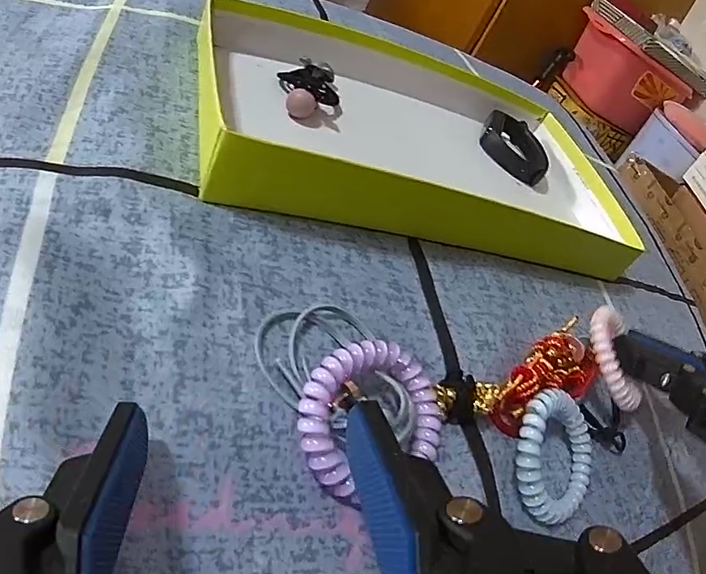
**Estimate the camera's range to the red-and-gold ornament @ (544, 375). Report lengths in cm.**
Close to 19.8 centimetres.

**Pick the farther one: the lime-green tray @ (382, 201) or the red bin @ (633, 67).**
The red bin is further away.

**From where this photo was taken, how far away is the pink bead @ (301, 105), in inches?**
Roughly 9.4 inches.

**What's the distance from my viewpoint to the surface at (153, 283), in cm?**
I'd estimate 15.2 centimetres.

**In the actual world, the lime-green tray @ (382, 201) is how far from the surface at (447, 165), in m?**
It comes to 0.105 metres.

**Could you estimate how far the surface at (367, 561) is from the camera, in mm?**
Around 129 millimetres.

